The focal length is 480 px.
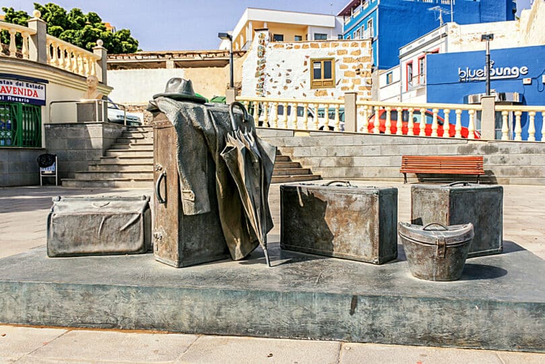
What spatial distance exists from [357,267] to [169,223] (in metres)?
1.40

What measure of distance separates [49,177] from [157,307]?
14.0 meters

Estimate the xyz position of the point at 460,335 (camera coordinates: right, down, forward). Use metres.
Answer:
(1.05, 0.86, 2.70)

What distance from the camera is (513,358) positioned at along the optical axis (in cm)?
256

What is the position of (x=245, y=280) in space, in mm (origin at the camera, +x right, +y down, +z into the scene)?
(-176, 639, 3125)

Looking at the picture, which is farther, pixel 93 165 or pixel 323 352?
pixel 93 165

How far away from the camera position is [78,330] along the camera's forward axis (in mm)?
3070

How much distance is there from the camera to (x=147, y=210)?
396 centimetres

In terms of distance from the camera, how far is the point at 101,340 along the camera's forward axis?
2.88 meters

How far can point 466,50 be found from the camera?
93.5 feet

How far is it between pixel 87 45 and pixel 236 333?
113 feet

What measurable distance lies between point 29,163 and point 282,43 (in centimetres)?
1666

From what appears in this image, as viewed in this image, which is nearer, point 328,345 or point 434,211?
point 328,345

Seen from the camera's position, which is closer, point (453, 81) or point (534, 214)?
point (534, 214)

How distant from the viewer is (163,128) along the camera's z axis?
3.59 metres

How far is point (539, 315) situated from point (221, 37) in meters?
18.3

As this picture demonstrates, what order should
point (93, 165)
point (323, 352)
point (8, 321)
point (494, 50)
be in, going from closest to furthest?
point (323, 352) < point (8, 321) < point (93, 165) < point (494, 50)

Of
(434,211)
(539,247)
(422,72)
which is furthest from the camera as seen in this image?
(422,72)

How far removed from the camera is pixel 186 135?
3.40m

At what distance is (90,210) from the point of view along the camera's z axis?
389 centimetres

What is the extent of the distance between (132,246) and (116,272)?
57 centimetres

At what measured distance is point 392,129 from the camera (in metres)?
15.0

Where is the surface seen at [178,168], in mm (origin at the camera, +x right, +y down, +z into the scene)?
(-659, -94, 3398)
